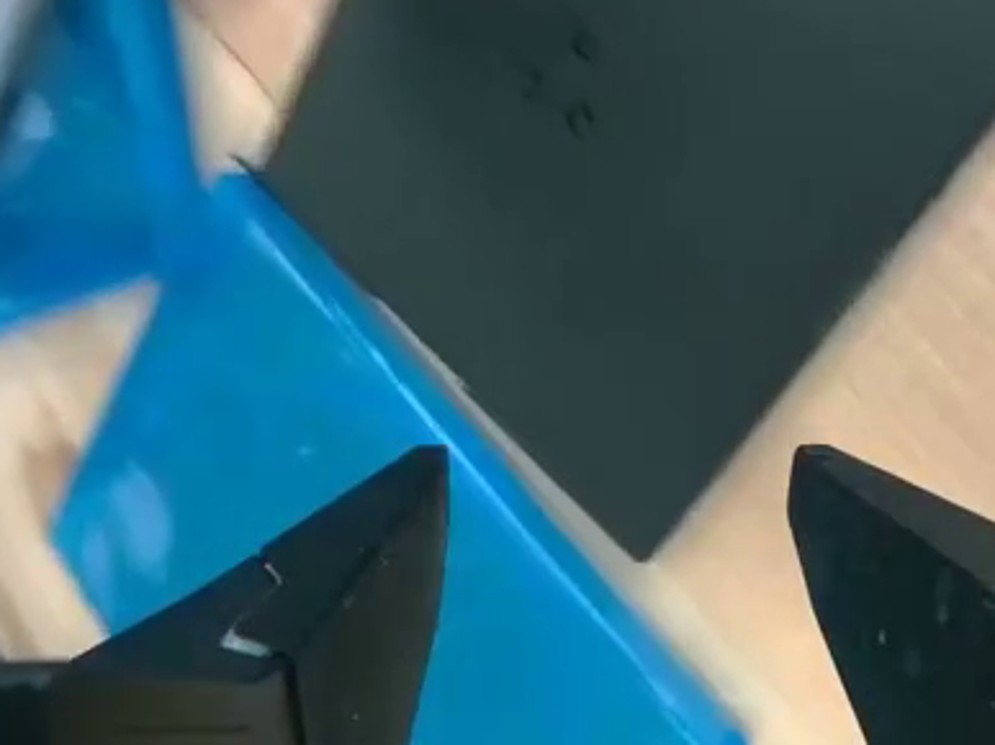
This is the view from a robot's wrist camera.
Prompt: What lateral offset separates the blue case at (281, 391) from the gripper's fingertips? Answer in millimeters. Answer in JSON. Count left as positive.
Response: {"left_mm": 80}

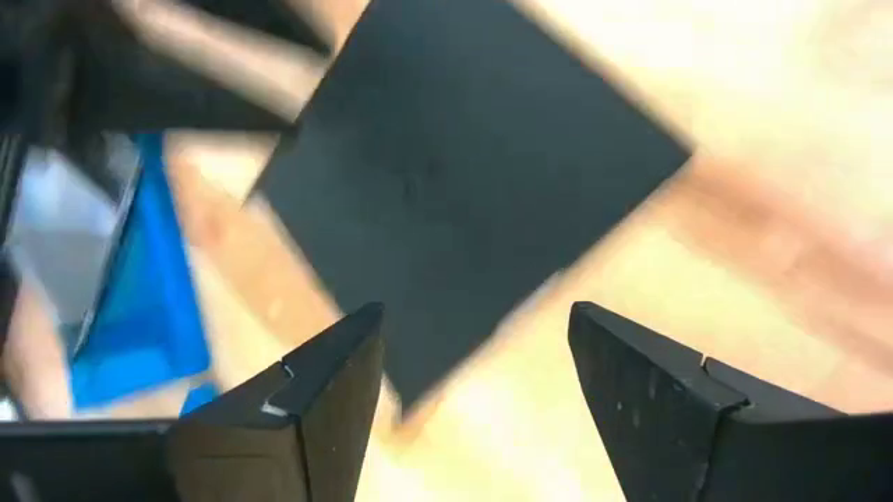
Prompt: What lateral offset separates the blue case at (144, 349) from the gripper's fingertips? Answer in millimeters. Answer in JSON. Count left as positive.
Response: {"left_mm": 185}

